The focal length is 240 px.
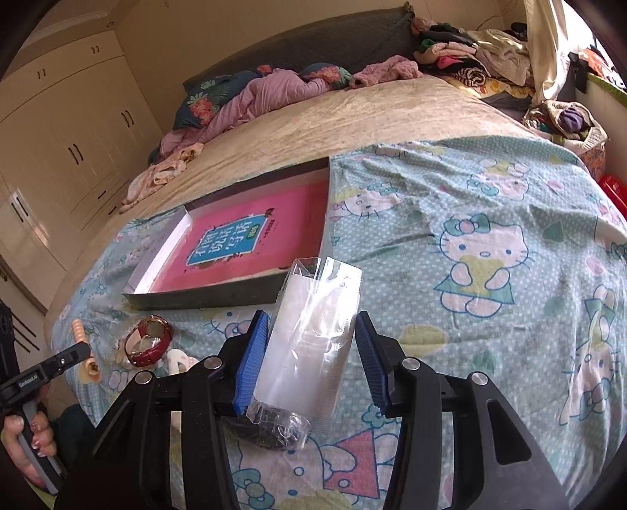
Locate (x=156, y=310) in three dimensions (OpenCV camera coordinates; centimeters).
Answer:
(-21.1, 7.1, 27.3)

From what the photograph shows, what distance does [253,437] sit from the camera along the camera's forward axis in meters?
0.128

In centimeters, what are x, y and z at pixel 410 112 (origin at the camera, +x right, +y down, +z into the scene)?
(27.5, -40.3, 53.6)

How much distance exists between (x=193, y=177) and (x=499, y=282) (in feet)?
2.763

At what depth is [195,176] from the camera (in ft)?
2.341

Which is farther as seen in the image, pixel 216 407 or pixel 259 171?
pixel 259 171

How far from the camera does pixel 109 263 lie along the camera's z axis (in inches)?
19.04

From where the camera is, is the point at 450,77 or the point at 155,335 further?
the point at 450,77

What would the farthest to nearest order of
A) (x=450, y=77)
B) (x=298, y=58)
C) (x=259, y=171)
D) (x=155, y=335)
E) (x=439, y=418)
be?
1. (x=298, y=58)
2. (x=450, y=77)
3. (x=259, y=171)
4. (x=155, y=335)
5. (x=439, y=418)

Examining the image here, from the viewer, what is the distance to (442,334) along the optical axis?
0.146 meters

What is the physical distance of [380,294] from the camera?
0.620ft

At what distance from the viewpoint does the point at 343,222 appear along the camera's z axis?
277 millimetres

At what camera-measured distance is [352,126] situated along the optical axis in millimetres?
553

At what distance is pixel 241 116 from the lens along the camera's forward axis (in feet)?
4.226

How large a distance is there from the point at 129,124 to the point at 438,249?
3.061 m

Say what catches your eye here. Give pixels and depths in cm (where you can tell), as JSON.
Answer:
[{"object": "dark beaded bag", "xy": [274, 430], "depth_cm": 12.8}, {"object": "light blue Hello Kitty sheet", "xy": [490, 251], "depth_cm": 17.2}, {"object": "clear plastic packet", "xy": [314, 333]}, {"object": "watch", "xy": [149, 341], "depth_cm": 21.4}]

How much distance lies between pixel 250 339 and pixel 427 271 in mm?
155

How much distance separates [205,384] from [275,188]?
0.353m
